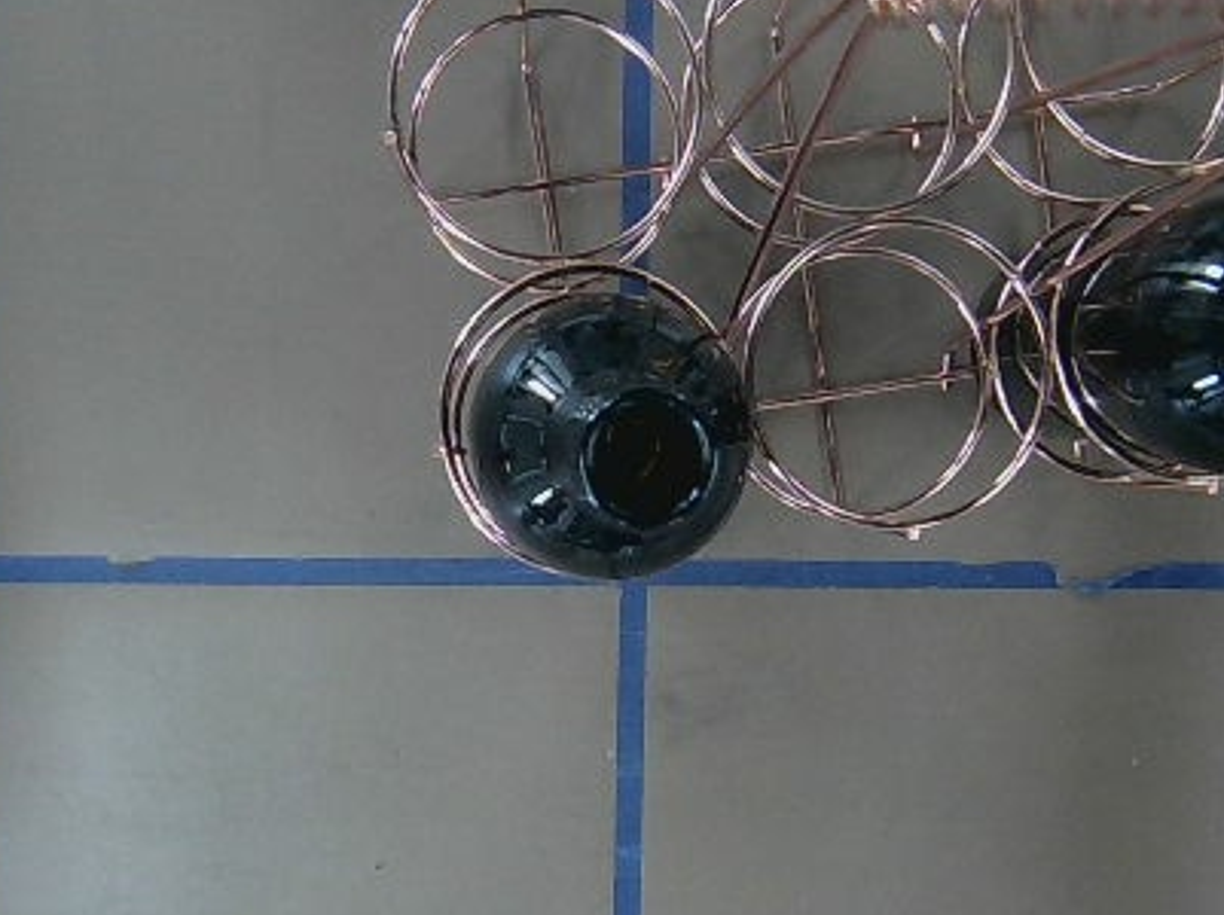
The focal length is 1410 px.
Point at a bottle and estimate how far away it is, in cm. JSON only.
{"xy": [612, 416], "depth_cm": 25.2}
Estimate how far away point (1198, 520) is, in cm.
50.7
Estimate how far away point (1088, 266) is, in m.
0.388
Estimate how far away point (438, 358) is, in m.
0.500
